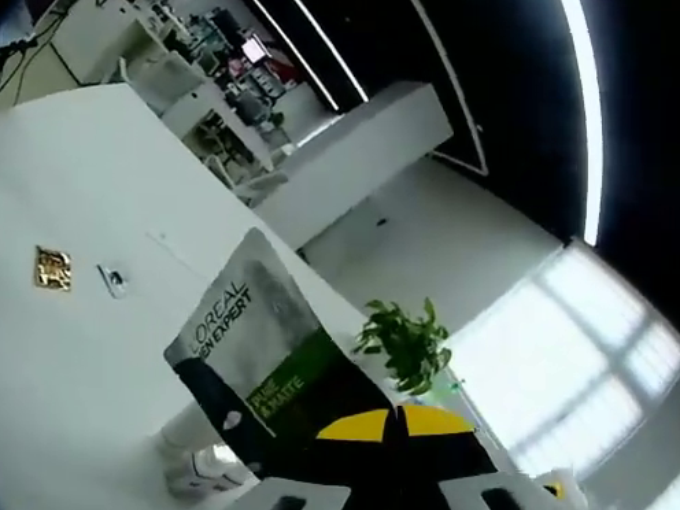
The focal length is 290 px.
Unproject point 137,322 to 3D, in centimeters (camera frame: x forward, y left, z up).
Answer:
(34.6, 30.5, -9.2)

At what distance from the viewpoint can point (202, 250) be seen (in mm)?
651

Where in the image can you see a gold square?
[52, 268]

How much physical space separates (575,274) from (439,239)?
154.5 centimetres

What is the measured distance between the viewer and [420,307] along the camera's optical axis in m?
2.743

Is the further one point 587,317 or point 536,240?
point 536,240

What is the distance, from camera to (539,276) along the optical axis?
7.396 feet

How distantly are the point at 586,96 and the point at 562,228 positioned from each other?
174.8 centimetres

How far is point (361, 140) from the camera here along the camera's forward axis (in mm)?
2934

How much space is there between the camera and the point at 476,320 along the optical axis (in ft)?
7.756

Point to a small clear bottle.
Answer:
(198, 473)

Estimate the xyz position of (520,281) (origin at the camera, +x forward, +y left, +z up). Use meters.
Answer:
(2.331, -1.676, -0.233)

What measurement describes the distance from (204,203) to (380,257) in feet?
8.981

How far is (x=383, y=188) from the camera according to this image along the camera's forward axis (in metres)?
4.174

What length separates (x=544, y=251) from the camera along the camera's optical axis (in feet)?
7.684

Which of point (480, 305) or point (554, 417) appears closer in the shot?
point (554, 417)

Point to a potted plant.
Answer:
[403,343]

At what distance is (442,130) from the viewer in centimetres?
308.1

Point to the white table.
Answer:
[33, 384]

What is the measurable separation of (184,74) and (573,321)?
342.9cm

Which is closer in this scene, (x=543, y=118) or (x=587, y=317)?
(x=587, y=317)
